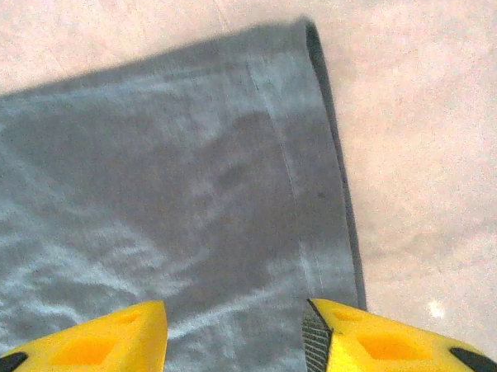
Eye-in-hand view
- end effector line-up move for the stitched hem seen at [299, 186] (inches; count right and up as positive): [1.2, 0.5]
- fingertips to the stitched hem seen at [299, 186] along approach axis (inches): 2.5
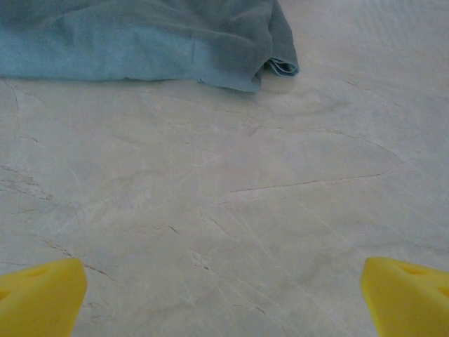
- end effector line-up move for the t-shirt seen at [140, 35] (inches; positive means right and up): [-2.3, 2.9]
- fingertips to the t-shirt seen at [140, 35] along approach axis (inches): 5.9
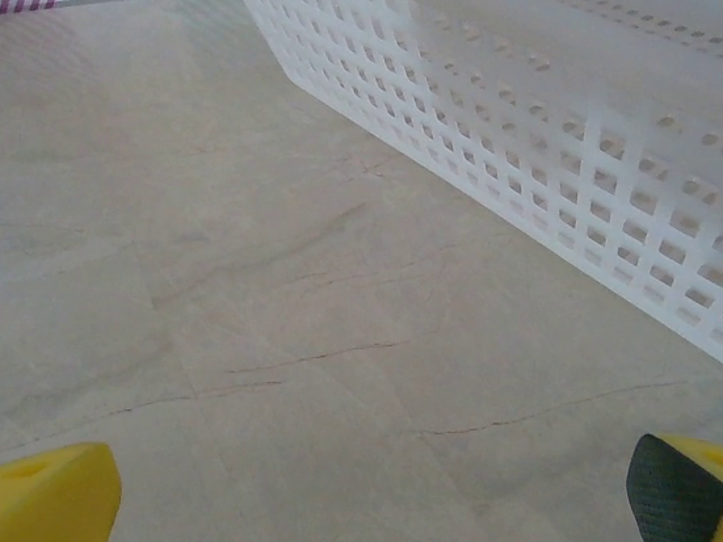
- end effector line-up move for the basket seen at [542, 152] (inches; use signs: + is right and up): [2.0, 1.4]
- fingertips to the basket seen at [542, 152] along approach axis (inches): 3.5
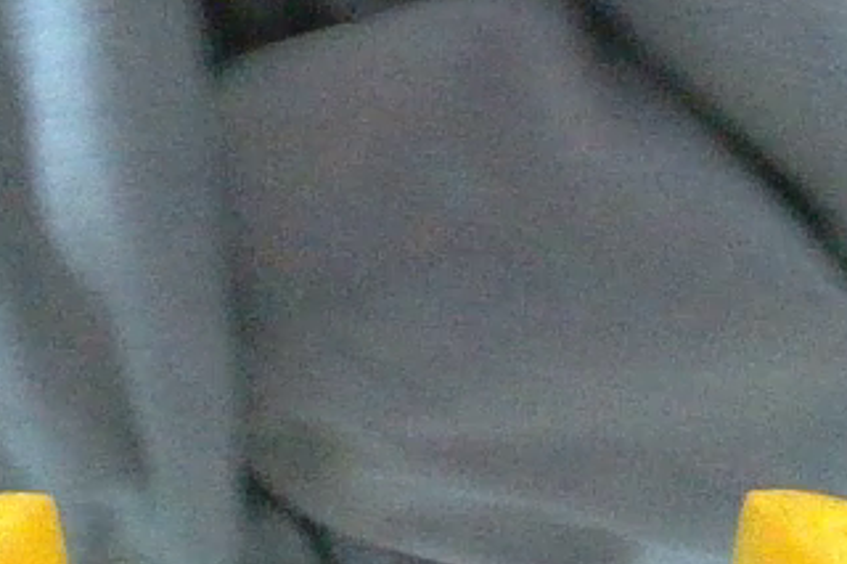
- end effector line-up move for the t-shirt seen at [541, 205] (inches; use signs: + is right and up): [0.8, 0.0]
- fingertips to the t-shirt seen at [541, 205] along approach axis (inches): 2.5
